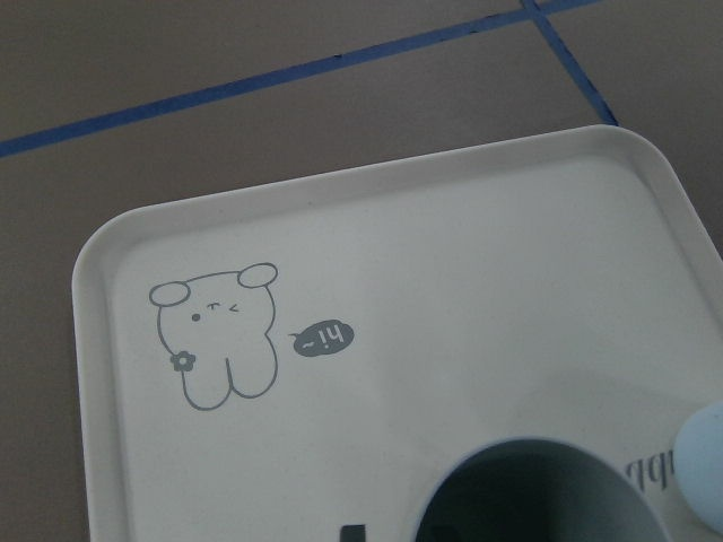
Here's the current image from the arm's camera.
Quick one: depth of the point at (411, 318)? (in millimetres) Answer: About 253 millimetres
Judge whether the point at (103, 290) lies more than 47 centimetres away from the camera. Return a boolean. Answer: False
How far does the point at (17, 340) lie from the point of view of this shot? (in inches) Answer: About 9.3 inches
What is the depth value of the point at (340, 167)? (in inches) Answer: About 11.2 inches
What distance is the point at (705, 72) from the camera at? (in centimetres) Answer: About 33.0 centimetres
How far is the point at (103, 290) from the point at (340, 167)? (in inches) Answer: About 5.2 inches
